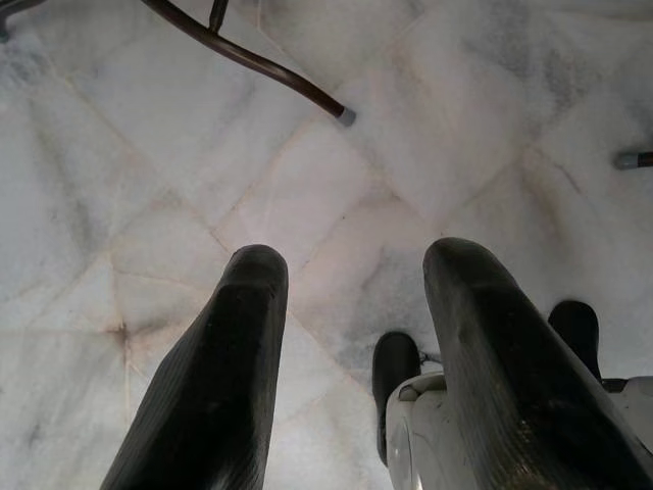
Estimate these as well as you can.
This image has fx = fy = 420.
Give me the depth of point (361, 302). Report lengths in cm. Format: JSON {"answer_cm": 64.2}
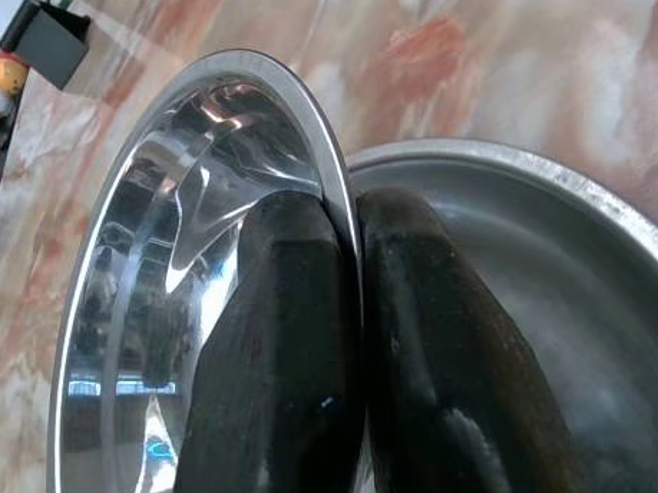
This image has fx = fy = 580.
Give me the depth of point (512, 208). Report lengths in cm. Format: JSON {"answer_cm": 15.0}
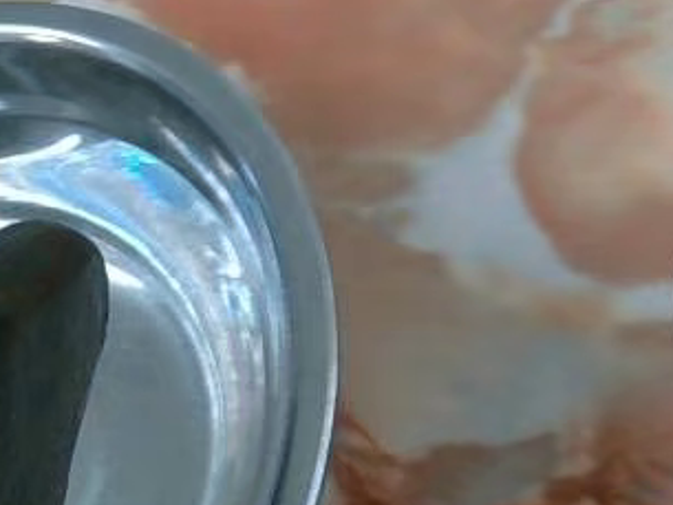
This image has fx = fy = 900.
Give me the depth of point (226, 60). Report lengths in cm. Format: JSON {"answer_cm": 19.9}
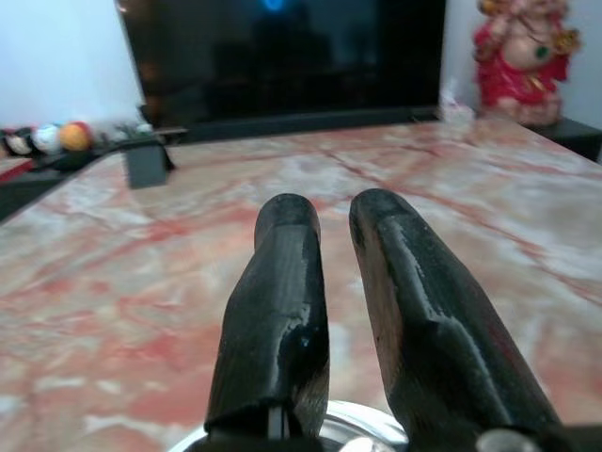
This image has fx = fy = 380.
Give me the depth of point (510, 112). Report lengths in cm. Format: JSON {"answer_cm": 124.6}
